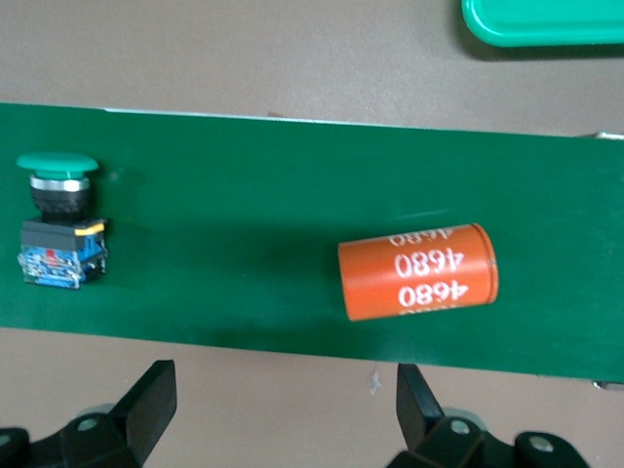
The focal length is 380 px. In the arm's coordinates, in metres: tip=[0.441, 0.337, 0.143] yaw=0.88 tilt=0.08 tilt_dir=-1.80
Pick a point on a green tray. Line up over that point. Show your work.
Green tray: pixel (230, 212)
Spot straight below the gripper: (304, 311)
Offset right in the picture ≈ -0.046 m
Offset up in the picture ≈ 0.063 m
Picture right, in the arm's axes = (cos(yaw), sin(yaw)) = (cos(0.88), sin(0.88)) = (0.637, 0.771)
Picture up, in the arm's axes = (-sin(yaw), cos(yaw)) = (-0.771, 0.637)
Move = offset right × picture right + offset up × picture up = -0.046 × (0.637, 0.771) + 0.063 × (-0.771, 0.637) = (-0.078, 0.005) m
Target = tip + move = (0.441, 0.337) + (-0.078, 0.005) = (0.363, 0.342) m
Distance to move = √((-0.078)² + 0.005²) = 0.078 m
Lined up before moving (within 0.02 m)? 0.078 ≥ 0.02, so no
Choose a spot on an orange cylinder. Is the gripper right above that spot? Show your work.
Orange cylinder: pixel (430, 270)
Spot straight below the gripper: (304, 311)
Offset right in the picture ≈ 0.069 m
Offset up in the picture ≈ 0.036 m
Picture right, in the arm's axes = (cos(yaw), sin(yaw)) = (cos(0.88), sin(0.88)) = (0.637, 0.771)
Picture up, in the arm's axes = (-sin(yaw), cos(yaw)) = (-0.771, 0.637)
Move = offset right × picture right + offset up × picture up = 0.069 × (0.637, 0.771) + 0.036 × (-0.771, 0.637) = (0.016, 0.076) m
Target = tip + move = (0.441, 0.337) + (0.016, 0.076) = (0.457, 0.413) m
Distance to move = √(0.016² + 0.076²) = 0.078 m
Lined up (within 0.02 m)? 0.078 ≥ 0.02, so no
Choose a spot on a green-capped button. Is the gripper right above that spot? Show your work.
Green-capped button: pixel (57, 166)
Spot straight below the gripper: (304, 311)
Offset right in the picture ≈ -0.141 m
Offset up in the picture ≈ 0.092 m
Picture right, in the arm's axes = (cos(yaw), sin(yaw)) = (cos(0.88), sin(0.88)) = (0.637, 0.771)
Picture up, in the arm's axes = (-sin(yaw), cos(yaw)) = (-0.771, 0.637)
Move = offset right × picture right + offset up × picture up = -0.141 × (0.637, 0.771) + 0.092 × (-0.771, 0.637) = (-0.161, -0.050) m
Target = tip + move = (0.441, 0.337) + (-0.161, -0.050) = (0.280, 0.287) m
Distance to move = √((-0.161)² + (-0.050)²) = 0.169 m
Lined up (within 0.02 m)? 0.169 ≥ 0.02, so no
